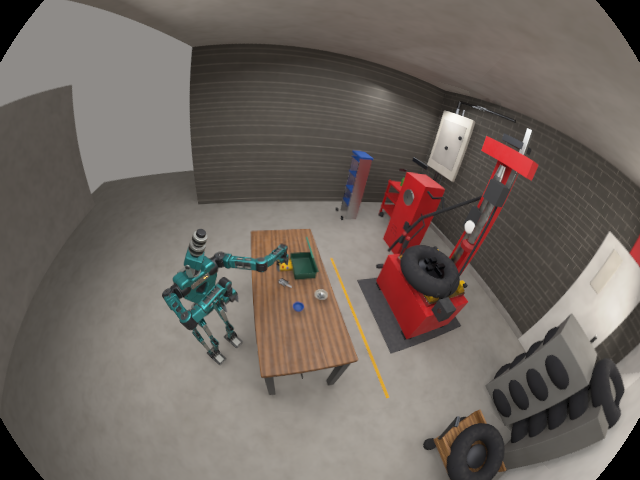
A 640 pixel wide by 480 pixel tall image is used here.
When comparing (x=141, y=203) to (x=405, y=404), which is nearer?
(x=405, y=404)

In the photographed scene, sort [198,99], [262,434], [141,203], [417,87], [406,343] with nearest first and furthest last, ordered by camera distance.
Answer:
[262,434] → [406,343] → [198,99] → [417,87] → [141,203]

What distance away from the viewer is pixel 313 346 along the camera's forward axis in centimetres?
146.5

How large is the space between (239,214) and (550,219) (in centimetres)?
544.4

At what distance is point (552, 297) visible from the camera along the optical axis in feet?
6.354

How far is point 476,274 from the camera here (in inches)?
137.87

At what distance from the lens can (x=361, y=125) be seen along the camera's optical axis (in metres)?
3.949

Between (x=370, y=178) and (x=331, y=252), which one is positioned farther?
(x=370, y=178)

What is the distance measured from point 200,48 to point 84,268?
165.78 inches

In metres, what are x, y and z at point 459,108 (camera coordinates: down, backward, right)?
(-2.737, -3.369, 2.904)

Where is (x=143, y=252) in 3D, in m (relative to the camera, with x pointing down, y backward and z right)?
(0.207, -2.835, -2.927)

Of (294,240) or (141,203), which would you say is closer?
(294,240)

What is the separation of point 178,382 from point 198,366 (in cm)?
30.2

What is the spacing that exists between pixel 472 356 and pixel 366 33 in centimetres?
422.6

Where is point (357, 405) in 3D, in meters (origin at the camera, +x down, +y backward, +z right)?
(1.668, -1.764, 0.378)

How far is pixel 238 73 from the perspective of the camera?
2.786 m

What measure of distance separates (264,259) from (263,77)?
10.857ft

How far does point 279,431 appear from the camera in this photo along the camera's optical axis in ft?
4.811

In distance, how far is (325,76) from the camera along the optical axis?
317.6cm

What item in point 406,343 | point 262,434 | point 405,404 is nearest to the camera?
point 262,434

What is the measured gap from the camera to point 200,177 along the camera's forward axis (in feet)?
12.434

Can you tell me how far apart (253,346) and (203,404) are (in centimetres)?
86.8

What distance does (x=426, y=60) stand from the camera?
1989 millimetres
